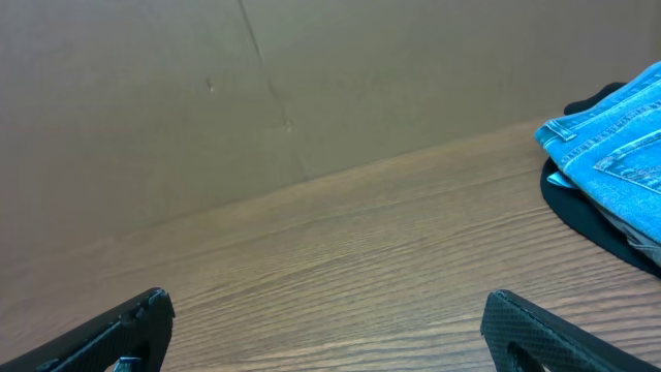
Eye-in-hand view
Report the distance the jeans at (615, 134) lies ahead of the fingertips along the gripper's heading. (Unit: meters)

Approximately 0.272 m.

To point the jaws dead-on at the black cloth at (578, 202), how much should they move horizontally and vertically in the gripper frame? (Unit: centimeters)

To center the black cloth at (578, 202) on the tool axis, the gripper moves 26.3 cm to the right and 9.1 cm down.

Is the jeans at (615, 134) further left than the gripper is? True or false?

false

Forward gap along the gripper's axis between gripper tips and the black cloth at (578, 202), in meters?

0.240 m.

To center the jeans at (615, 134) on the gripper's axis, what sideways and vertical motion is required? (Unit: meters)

In gripper coordinates, pointing the fingers straight at the jeans at (615, 134) calls for a shift of 0.303 m to the right and 0.027 m down.

